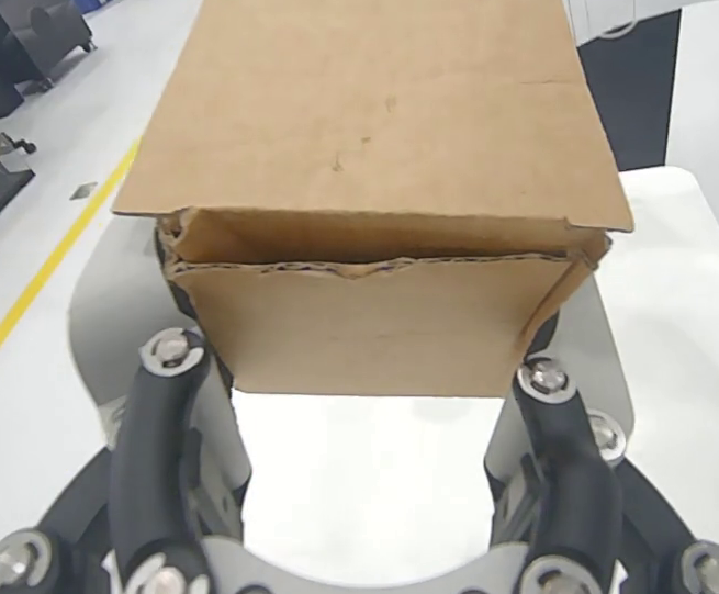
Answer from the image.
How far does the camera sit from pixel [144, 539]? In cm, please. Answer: Close to 6.8 centimeters.
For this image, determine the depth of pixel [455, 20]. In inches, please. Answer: The camera is 4.0 inches from pixel [455, 20].
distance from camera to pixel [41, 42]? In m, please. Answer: 3.808 meters.
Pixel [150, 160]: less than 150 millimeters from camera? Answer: yes
